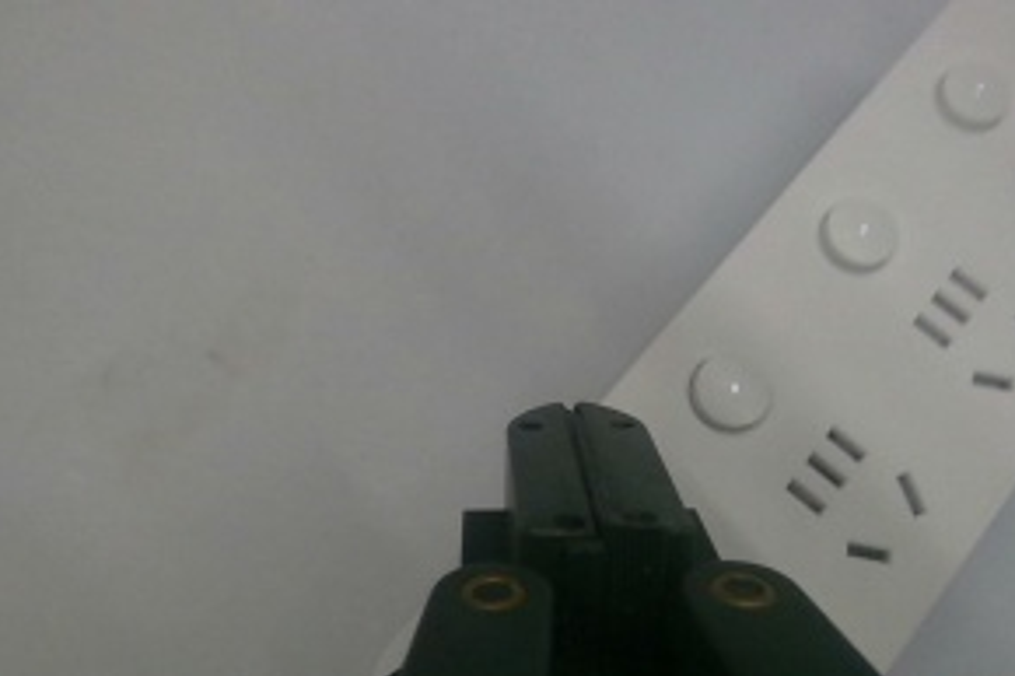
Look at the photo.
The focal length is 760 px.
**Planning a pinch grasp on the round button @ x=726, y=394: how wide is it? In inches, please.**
About 0.6 in, judging by the image.

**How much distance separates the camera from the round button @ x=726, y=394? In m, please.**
0.137 m, roughly.

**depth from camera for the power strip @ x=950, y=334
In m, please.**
That's 0.143 m.

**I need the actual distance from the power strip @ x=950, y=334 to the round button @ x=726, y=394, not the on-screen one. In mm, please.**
Looks like 46 mm.

